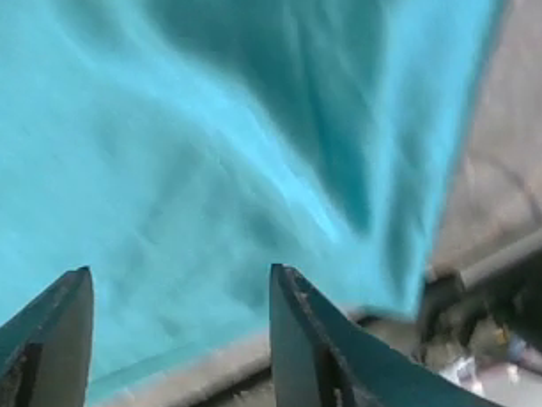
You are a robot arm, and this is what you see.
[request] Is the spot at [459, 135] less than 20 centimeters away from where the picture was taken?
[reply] nope
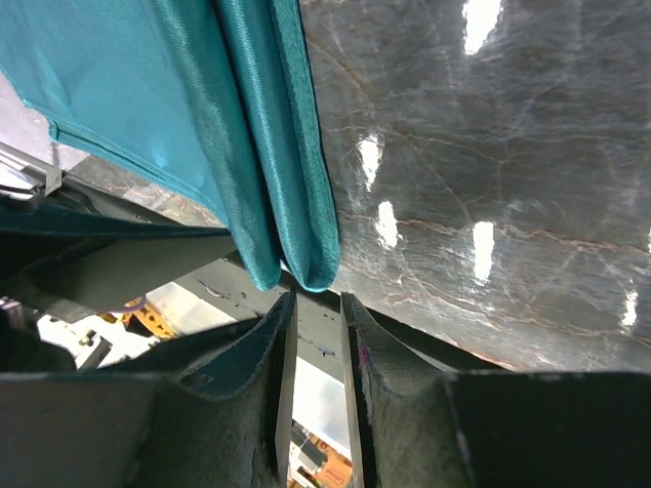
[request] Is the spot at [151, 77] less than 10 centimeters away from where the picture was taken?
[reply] nope
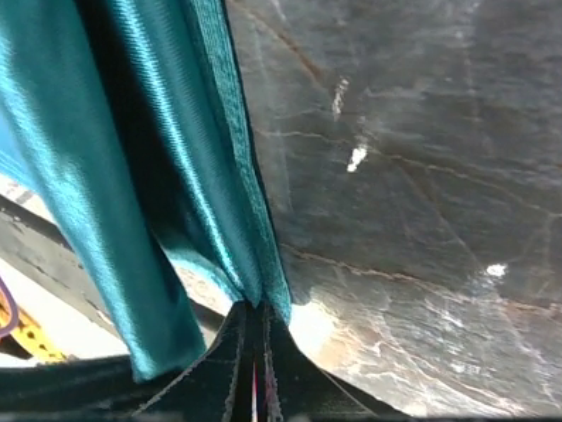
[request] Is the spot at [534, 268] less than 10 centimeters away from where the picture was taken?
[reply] yep
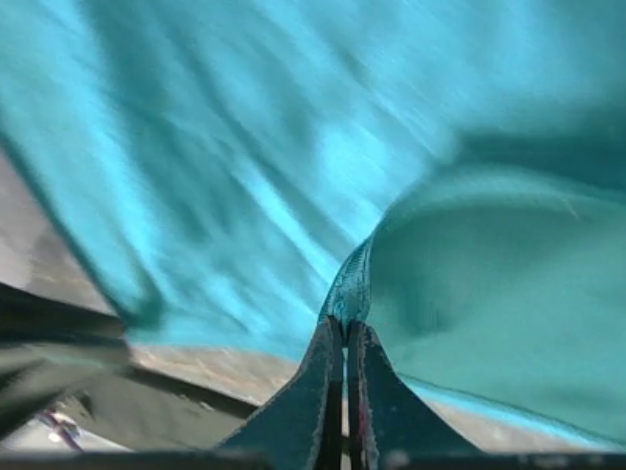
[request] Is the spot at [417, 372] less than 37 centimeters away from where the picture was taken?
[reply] yep
